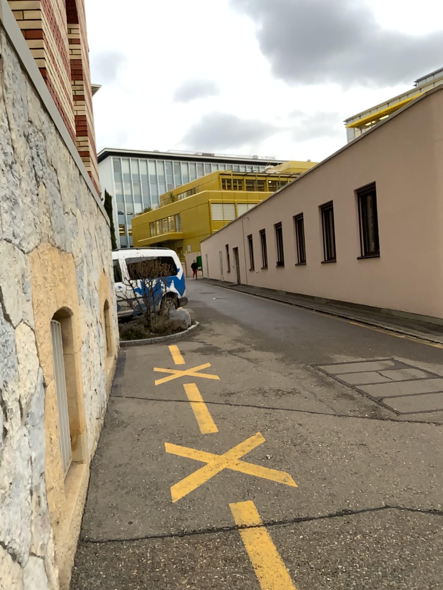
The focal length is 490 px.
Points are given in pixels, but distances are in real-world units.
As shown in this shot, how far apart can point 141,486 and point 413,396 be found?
2.96 m

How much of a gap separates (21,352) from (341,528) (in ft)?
6.31

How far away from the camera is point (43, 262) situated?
7.90 feet

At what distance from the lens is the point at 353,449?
3641mm

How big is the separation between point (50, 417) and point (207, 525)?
3.69ft

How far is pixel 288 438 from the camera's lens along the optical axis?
3936mm

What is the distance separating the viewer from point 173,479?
3.23m

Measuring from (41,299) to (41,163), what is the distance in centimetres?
70

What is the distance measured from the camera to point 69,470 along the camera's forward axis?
9.78 feet

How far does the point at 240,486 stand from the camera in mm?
3133

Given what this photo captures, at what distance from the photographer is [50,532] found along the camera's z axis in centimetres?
199

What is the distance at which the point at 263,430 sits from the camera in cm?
413

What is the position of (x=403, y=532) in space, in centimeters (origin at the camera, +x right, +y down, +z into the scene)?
(95, 127, 256)

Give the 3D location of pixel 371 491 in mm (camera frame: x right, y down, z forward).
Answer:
(918, 1232, 2998)

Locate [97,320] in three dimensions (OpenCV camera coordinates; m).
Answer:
(-1.25, 0.32, 4.97)

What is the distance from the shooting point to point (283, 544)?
2.49 meters
